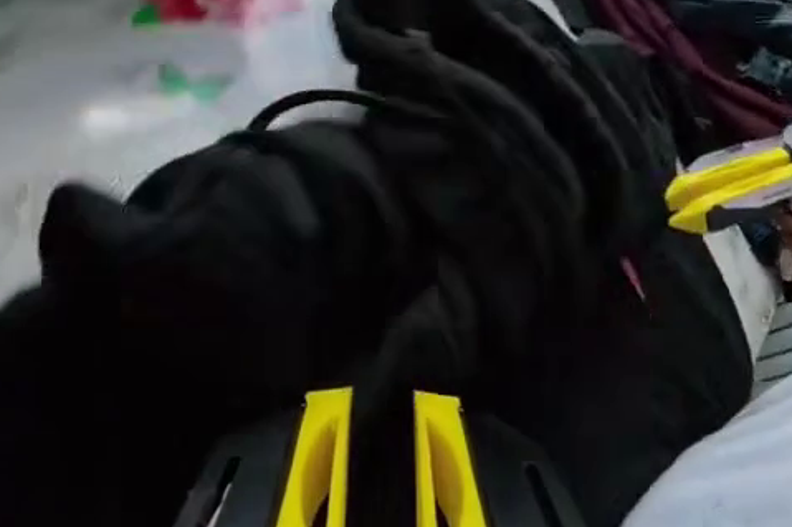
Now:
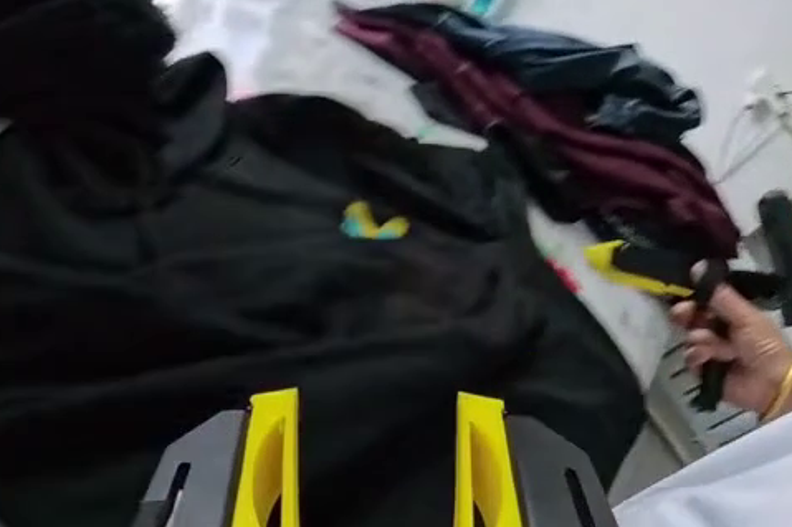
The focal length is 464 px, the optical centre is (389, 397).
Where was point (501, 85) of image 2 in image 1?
[651, 11]
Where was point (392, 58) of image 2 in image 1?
out of view
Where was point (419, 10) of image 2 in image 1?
out of view
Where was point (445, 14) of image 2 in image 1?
out of view
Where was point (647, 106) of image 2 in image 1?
out of view
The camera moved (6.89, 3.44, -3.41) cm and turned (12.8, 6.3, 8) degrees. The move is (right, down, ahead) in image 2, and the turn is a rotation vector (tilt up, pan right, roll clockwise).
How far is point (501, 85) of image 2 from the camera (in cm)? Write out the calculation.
Match in image 1: (651, 11)
Lens distortion: too large to triangulate
Estimated depth ≈ 72.6 cm
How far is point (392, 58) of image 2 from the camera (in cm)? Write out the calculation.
Match in image 1: out of view, so can't triangulate
Estimated depth ≈ 74.0 cm
